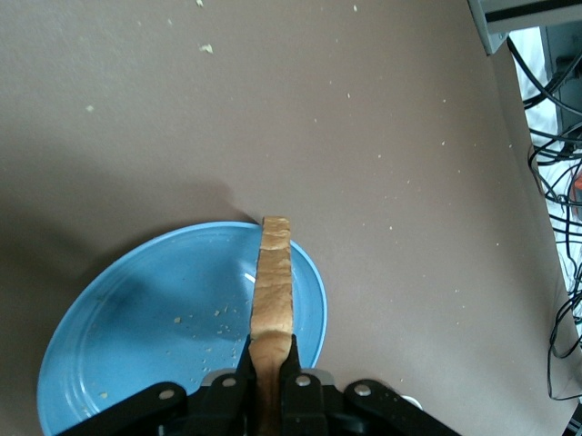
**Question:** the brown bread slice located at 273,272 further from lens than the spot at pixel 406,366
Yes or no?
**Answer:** No

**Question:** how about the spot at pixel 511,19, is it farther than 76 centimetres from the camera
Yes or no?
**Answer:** No

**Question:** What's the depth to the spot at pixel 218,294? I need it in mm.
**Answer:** Close to 257 millimetres.

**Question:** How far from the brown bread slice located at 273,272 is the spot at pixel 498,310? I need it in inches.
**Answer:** They're about 19.8 inches apart.

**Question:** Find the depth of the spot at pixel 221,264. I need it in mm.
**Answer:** That's 252 millimetres.

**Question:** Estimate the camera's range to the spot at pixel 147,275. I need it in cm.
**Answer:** Roughly 22.3 centimetres from the viewpoint.

